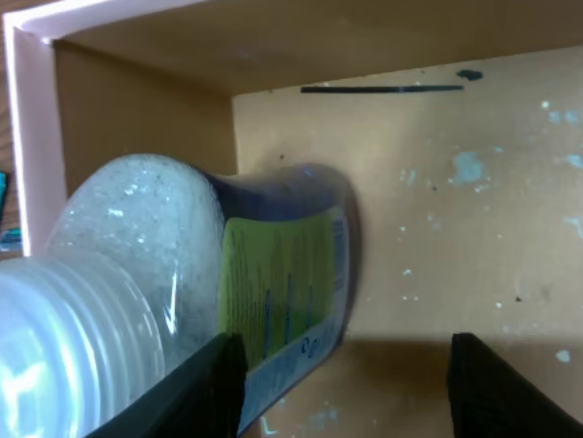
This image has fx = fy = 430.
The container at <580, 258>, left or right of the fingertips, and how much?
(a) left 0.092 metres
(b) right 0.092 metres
(b)

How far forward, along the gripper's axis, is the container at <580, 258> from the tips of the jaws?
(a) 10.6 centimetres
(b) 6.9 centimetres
(b)

